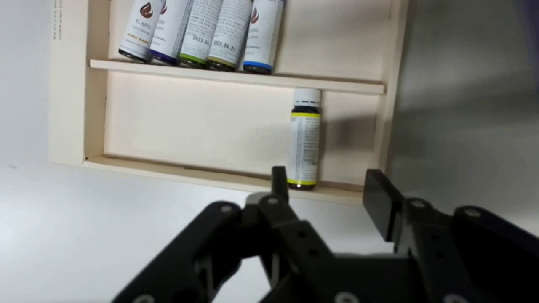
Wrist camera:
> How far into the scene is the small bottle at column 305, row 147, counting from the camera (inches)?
About 9.9 inches
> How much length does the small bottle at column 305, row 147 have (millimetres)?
About 82 millimetres
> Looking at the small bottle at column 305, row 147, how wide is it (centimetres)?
About 2.4 centimetres
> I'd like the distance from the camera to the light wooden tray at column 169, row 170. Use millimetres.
About 271 millimetres
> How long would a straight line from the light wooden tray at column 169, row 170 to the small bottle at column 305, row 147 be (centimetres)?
About 12.1 centimetres
